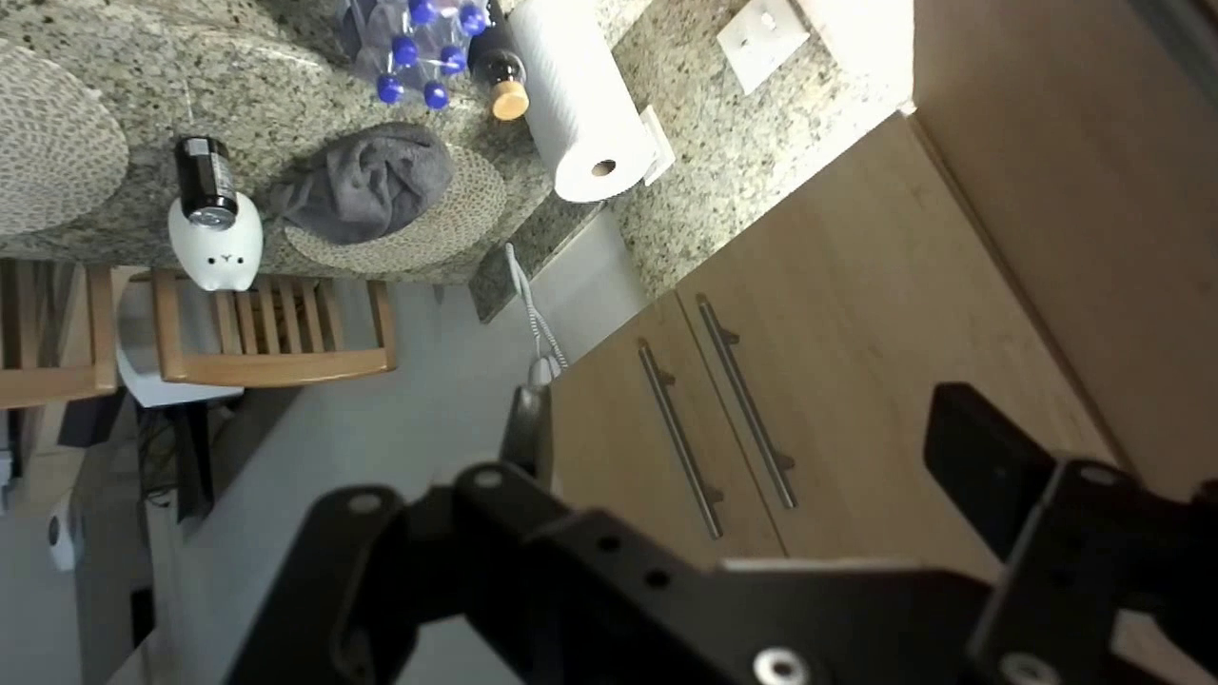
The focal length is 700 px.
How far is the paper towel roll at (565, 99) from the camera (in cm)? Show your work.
True span: about 16.0 cm
Edge pixels: (526, 117), (621, 75)
Span in the image = sqrt((621 - 526)^2 + (117 - 75)^2) = 104 px
Depth = focal length * true span / span in the image = 700 * 16.0 / 104 = 107.7 cm
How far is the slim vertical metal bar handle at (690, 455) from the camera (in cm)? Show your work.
True span: about 21.1 cm
Edge pixels: (645, 341), (722, 533)
Span in the image = sqrt((722 - 645)^2 + (533 - 341)^2) = 207 px
Depth = focal length * true span / span in the image = 700 * 21.1 / 207 = 71.4 cm
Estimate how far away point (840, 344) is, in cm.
59.6
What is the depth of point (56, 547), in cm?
317.5
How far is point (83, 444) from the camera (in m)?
2.791
